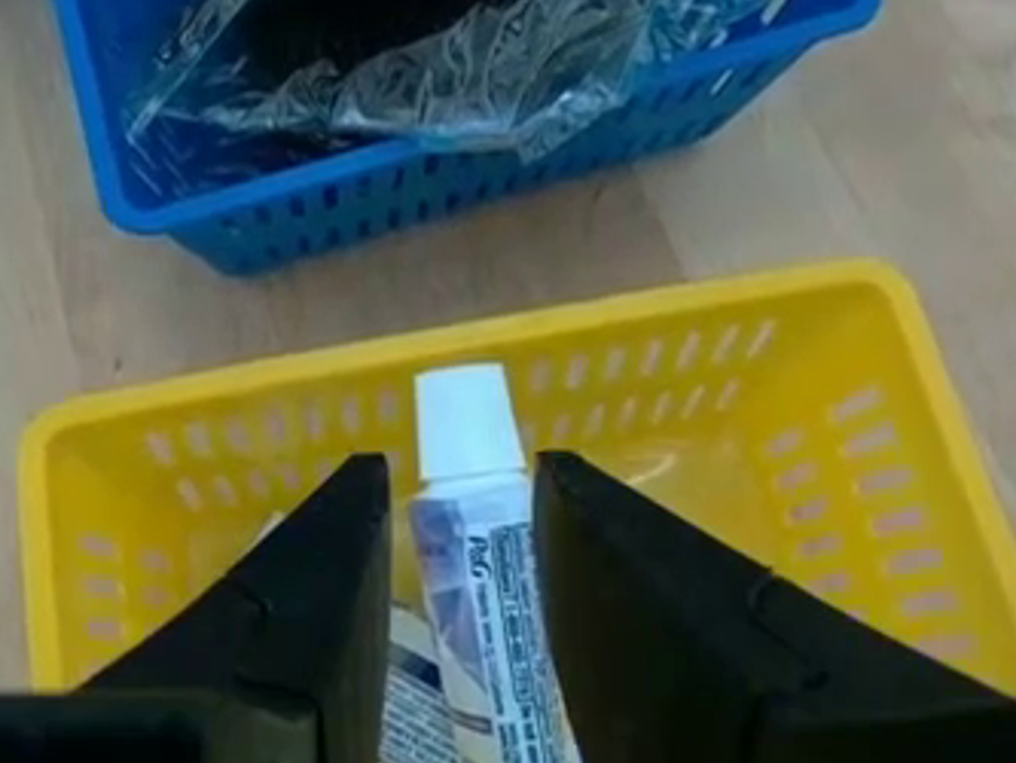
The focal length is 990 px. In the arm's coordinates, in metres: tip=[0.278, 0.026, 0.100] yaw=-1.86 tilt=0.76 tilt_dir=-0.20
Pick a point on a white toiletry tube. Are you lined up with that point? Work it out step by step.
White toiletry tube: pixel (474, 502)
Going straight down, the gripper lands at: (456, 555)
Error right in the image ~ 0.003 m
Error up in the image ~ 0.007 m
Image right, in the arm's axes = (cos(yaw), sin(yaw)) = (cos(-1.86), sin(-1.86)) = (-0.285, -0.958)
Image up, in the arm's axes = (-sin(yaw), cos(yaw)) = (0.958, -0.285)
Move = error right * image right + error up * image up = 0.003 * (-0.285, -0.958) + 0.007 * (0.958, -0.285) = (0.006, -0.005) m
Target = tip + move = (0.278, 0.026) + (0.006, -0.005) = (0.284, 0.021) m
Length of the move = sqrt(0.006**2 + (-0.005)**2) = 0.008 m
Lined up (within 0.02 m)? 0.008 < 0.02, so yes
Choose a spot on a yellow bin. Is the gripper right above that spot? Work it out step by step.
Yellow bin: pixel (745, 392)
Going straight down, the gripper lands at: (456, 555)
Error right in the image ~ 0.059 m
Error up in the image ~ 0.037 m
Image right, in the arm's axes = (cos(yaw), sin(yaw)) = (cos(-1.86), sin(-1.86)) = (-0.285, -0.958)
Image up, in the arm's axes = (-sin(yaw), cos(yaw)) = (0.958, -0.285)
Move = error right * image right + error up * image up = 0.059 * (-0.285, -0.958) + 0.037 * (0.958, -0.285) = (0.019, -0.067) m
Target = tip + move = (0.278, 0.026) + (0.019, -0.067) = (0.297, -0.041) m
Length of the move = sqrt(0.019**2 + (-0.067)**2) = 0.070 m
Lined up (within 0.02 m)? 0.070 >= 0.02, so no
